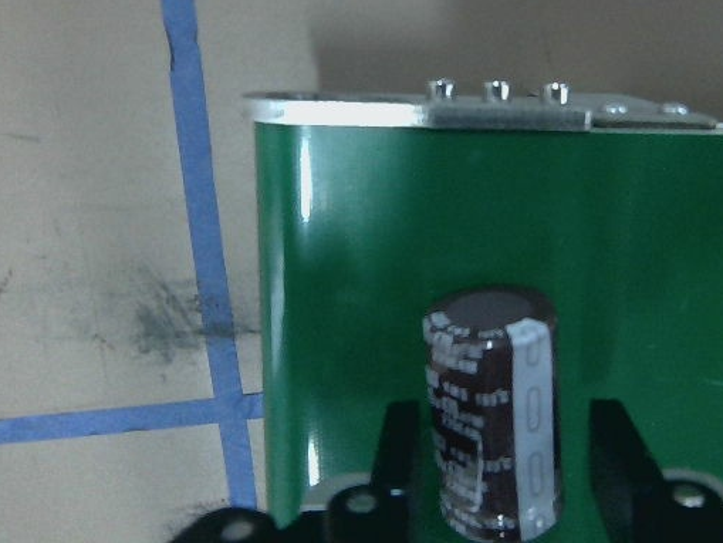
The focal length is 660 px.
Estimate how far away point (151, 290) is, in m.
0.229
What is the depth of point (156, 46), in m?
0.211
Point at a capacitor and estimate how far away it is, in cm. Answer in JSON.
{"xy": [490, 337], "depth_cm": 14.3}
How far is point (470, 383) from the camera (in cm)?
14.5
